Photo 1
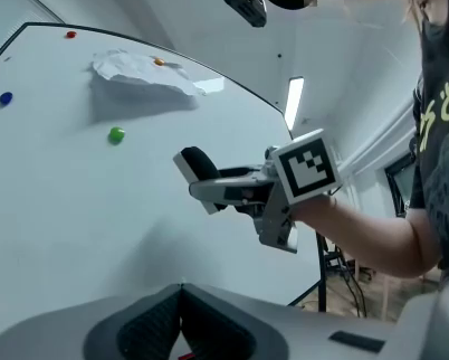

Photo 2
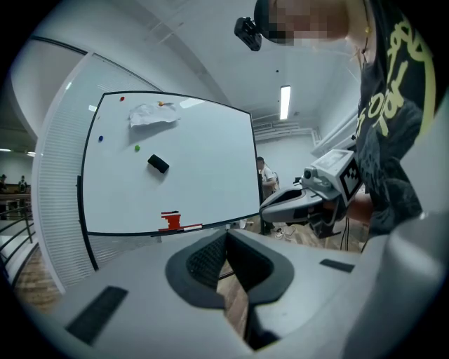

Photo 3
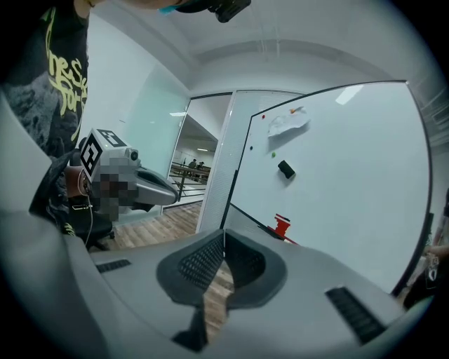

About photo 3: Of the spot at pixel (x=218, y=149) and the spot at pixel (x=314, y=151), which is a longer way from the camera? The spot at pixel (x=218, y=149) is farther.
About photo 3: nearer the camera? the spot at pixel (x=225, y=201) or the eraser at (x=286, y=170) The closer one is the eraser at (x=286, y=170).
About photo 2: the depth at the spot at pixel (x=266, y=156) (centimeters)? About 336.3 centimetres.
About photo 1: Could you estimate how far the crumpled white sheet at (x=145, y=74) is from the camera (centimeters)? Roughly 34.2 centimetres from the viewpoint.
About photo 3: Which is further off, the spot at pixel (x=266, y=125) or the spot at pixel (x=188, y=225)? The spot at pixel (x=188, y=225).
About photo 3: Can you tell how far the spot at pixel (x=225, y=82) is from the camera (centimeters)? 128.8 centimetres or so.
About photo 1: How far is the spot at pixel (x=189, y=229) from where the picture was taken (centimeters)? Maybe 31.2 centimetres.
